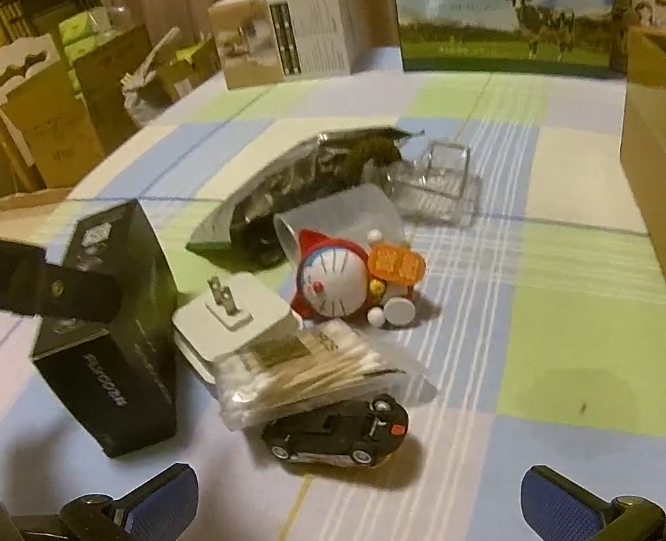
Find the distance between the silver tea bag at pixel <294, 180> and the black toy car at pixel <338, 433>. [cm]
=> My estimate is 19.7 centimeters.
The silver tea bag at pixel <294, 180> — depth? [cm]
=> It's about 35.0 centimeters away.
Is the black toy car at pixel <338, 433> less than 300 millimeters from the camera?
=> yes
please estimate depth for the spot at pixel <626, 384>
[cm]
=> About 22.1 centimeters from the camera.
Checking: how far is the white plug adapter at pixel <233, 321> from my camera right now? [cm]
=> 25.9 centimeters.
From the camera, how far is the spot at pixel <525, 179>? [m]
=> About 0.387 meters.
